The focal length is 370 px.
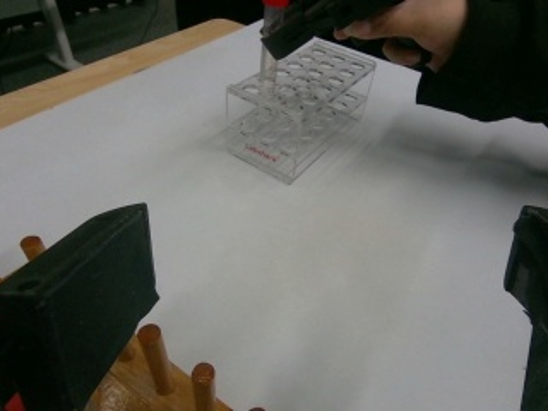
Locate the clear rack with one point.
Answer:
[300, 110]

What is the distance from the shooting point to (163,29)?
2.108m

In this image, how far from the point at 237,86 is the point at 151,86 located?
180 millimetres

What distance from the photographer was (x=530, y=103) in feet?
1.023

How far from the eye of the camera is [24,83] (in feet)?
5.308

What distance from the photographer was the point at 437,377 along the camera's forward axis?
0.232m

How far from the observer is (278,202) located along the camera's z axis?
33.9 cm

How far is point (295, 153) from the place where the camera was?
1.085 ft

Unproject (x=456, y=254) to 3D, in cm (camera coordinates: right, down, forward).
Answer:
(15.5, 4.2, 30.7)

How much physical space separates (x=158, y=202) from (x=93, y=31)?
2.136 meters

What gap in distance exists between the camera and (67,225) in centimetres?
30.5

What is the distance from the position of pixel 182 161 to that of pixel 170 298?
15.4cm

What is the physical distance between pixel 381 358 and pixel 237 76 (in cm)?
39.9

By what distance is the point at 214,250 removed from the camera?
29.6 cm

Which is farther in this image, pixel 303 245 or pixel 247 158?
pixel 247 158

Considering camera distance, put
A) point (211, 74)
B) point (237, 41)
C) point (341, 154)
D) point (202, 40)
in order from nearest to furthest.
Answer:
1. point (341, 154)
2. point (211, 74)
3. point (237, 41)
4. point (202, 40)

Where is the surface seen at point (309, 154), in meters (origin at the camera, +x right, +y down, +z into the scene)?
(0.038, -0.053, 0.391)

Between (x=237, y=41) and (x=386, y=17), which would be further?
(x=237, y=41)
